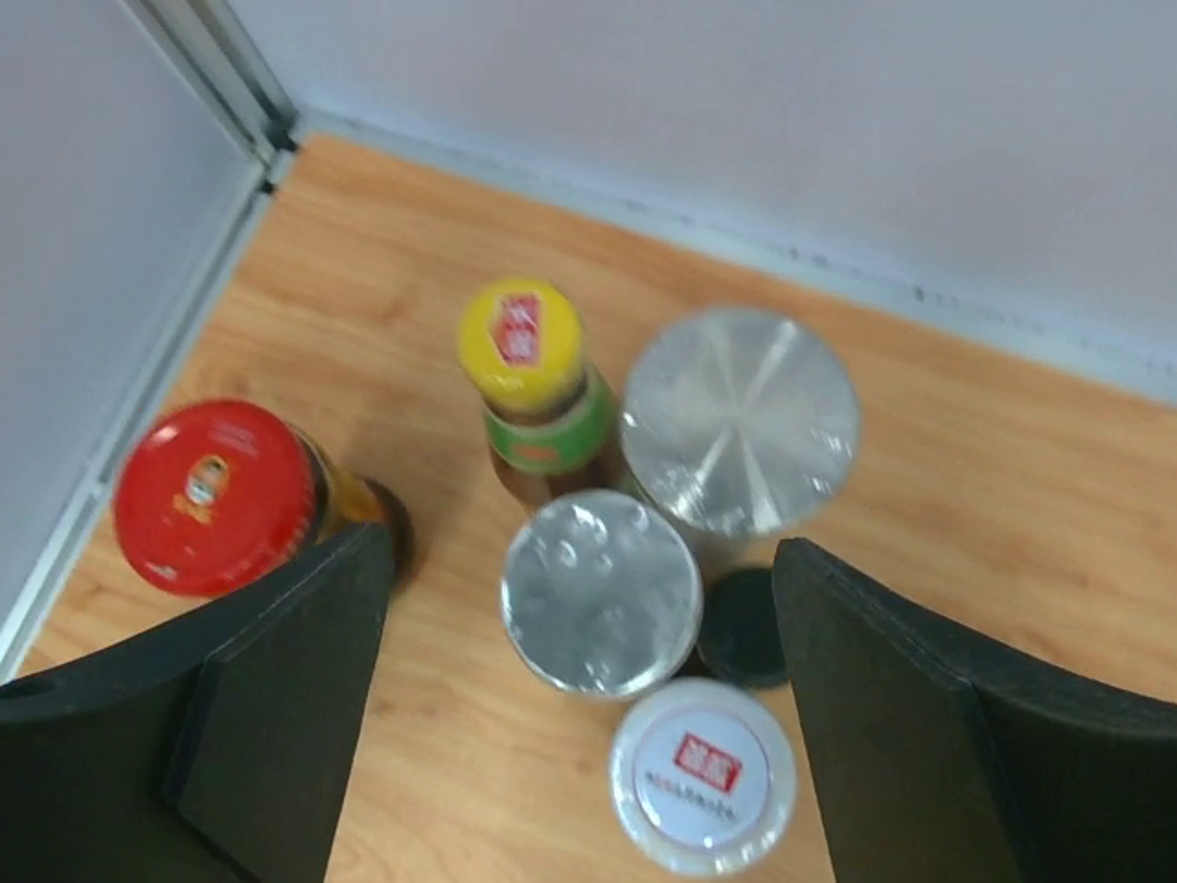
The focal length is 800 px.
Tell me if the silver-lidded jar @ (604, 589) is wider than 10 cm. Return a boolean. false
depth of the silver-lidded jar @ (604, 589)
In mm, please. 222
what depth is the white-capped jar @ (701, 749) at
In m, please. 0.258
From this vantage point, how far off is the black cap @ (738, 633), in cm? 26.0
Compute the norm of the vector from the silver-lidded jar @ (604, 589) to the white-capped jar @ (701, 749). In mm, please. 76
